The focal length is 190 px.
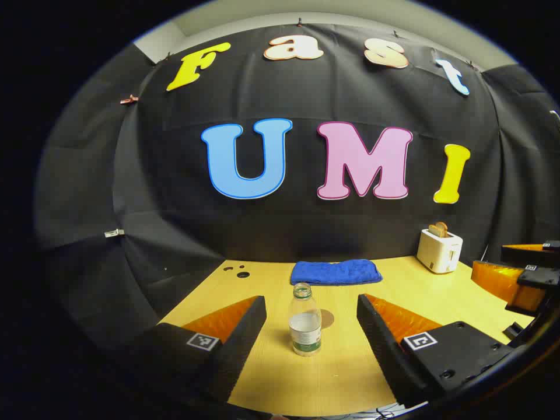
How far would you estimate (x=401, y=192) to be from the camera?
0.53 metres

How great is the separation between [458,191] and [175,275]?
48.85 inches

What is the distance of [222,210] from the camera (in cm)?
62.4

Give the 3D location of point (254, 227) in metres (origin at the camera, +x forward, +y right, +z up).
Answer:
(0.636, -0.089, -0.069)

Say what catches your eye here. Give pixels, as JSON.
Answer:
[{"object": "pale wooden tabletop", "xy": [340, 373]}]

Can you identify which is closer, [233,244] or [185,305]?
[185,305]

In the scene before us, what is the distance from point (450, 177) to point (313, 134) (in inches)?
22.24

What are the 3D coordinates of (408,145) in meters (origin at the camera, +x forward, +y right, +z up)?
(0.473, 0.417, 0.252)

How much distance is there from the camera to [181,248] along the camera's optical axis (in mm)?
665

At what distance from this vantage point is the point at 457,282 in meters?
0.37

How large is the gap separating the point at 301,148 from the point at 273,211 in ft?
0.81

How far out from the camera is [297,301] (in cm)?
24.2

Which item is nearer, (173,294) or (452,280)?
(452,280)

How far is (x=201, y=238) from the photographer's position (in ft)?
2.21

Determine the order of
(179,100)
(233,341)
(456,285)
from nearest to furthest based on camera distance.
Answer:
(233,341) < (456,285) < (179,100)

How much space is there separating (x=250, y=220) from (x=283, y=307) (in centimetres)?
33.3

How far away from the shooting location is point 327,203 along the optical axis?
0.58 m

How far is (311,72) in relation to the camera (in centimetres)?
44.5
